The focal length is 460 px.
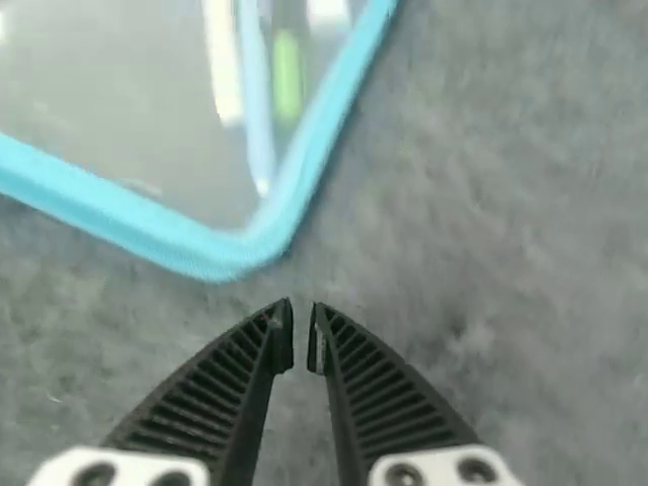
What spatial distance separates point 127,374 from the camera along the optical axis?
0.154 metres

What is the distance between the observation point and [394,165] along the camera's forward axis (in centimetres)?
21.4

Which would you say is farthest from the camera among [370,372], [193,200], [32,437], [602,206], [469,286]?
[602,206]

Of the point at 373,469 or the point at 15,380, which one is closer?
the point at 373,469

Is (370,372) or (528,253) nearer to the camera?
(370,372)

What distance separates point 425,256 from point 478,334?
0.132ft

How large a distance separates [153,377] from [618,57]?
1.064 ft

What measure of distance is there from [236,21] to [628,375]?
248 mm

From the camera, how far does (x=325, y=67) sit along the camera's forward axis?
22.2 cm

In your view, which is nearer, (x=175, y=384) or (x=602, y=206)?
(x=175, y=384)

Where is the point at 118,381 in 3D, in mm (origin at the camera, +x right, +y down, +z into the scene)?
(-71, 46, 152)

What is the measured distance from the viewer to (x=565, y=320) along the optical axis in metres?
0.214

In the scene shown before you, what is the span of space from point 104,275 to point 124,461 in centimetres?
10.6

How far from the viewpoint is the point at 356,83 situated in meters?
0.223

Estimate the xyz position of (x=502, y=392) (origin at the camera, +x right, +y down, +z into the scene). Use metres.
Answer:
(0.071, 0.063, 0.192)

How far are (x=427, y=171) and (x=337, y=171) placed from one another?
46 millimetres

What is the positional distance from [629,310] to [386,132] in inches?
5.90

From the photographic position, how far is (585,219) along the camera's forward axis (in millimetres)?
240

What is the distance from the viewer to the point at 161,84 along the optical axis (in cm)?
19.2

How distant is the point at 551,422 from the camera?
19.5 centimetres

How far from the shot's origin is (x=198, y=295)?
0.168m

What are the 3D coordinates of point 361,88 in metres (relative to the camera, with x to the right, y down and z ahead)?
(0.014, -0.076, 0.224)

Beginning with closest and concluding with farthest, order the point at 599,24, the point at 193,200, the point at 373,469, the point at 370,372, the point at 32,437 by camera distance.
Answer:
the point at 373,469 → the point at 370,372 → the point at 32,437 → the point at 193,200 → the point at 599,24
